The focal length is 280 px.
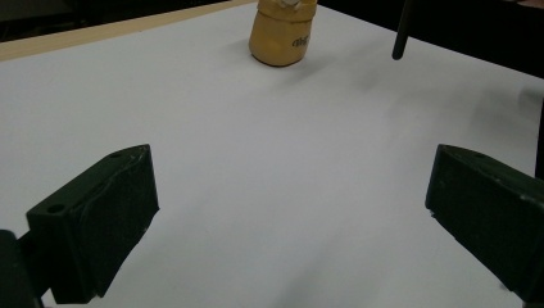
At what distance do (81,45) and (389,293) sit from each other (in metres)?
0.410

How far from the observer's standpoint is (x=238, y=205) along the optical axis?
0.662 feet

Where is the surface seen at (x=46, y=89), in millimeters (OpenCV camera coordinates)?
(-216, -62, 265)

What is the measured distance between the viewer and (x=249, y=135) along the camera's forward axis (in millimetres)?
261

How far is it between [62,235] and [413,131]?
32.2 centimetres

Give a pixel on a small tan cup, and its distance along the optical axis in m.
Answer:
(281, 31), 0.341 m

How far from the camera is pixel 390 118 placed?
0.318 meters

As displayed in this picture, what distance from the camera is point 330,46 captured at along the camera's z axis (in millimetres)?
450

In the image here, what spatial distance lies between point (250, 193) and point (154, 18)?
39.6cm

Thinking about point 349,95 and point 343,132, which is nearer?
point 343,132

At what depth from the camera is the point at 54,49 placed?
33.8 centimetres

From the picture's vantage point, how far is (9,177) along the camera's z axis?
0.187 metres

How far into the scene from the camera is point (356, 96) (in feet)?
1.124

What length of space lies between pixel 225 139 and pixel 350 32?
0.386 meters

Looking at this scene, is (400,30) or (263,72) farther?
(263,72)

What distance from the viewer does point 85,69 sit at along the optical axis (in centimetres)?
29.9

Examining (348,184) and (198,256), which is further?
(348,184)

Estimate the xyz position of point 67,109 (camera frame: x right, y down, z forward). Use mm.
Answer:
(-184, -40, 248)
